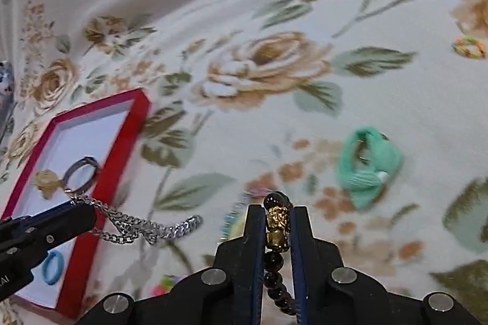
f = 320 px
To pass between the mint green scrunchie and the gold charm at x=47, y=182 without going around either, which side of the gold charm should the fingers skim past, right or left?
right

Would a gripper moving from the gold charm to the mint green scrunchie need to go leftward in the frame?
no

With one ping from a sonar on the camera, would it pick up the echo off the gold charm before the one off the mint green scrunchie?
no

